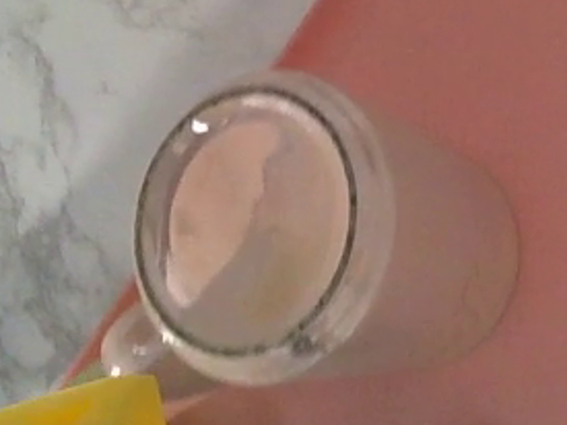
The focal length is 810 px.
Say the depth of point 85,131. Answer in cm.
Roughly 42.9 cm from the viewpoint.
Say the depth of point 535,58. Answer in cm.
Roughly 30.0 cm from the viewpoint.
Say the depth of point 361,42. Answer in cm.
Roughly 34.3 cm from the viewpoint.
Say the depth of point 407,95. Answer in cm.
Roughly 32.8 cm from the viewpoint.
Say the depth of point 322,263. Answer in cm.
Roughly 20.8 cm from the viewpoint.
